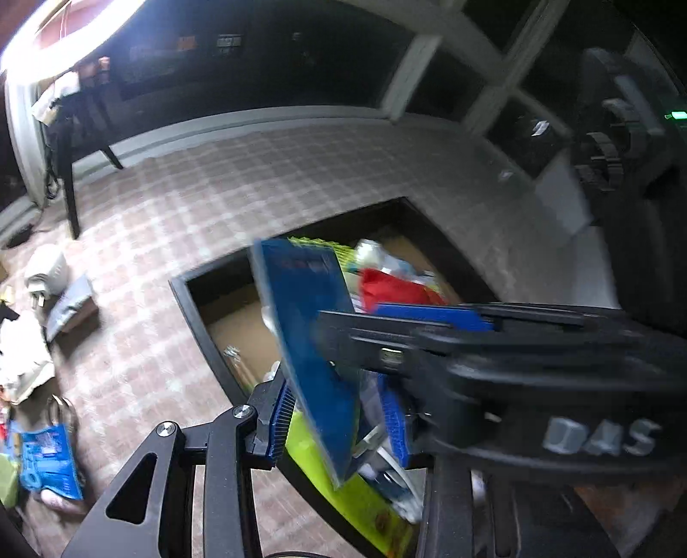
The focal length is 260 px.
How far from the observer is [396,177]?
48.0 cm

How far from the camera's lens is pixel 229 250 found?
0.906 ft

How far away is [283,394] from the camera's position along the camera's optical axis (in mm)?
92

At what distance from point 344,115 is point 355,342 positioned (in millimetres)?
676

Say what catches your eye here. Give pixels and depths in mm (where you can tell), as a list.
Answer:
- black storage box (189,296): 187 mm
- dark table leg (71,189)
- blue packet (43,462)
- white bag (17,365)
- grey packet (71,305)
- white plug adapter (45,271)

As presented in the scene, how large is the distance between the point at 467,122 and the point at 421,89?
535 millimetres

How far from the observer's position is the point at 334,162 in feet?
1.431

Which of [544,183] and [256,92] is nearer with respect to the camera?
[256,92]

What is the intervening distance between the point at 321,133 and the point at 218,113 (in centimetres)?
22.5

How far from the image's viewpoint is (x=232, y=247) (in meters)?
0.279

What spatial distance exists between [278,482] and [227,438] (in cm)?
16.0

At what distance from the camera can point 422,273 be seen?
0.332 m

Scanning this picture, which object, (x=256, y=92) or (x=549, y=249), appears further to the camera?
(x=549, y=249)

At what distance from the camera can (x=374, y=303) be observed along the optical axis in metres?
0.183

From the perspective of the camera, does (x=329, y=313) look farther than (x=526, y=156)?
No

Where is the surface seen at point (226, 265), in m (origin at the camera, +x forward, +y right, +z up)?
(0.217, -0.099, 0.023)

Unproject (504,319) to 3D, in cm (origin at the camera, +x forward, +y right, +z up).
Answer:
(10.2, 7.5, -1.3)

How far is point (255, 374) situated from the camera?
0.216 meters
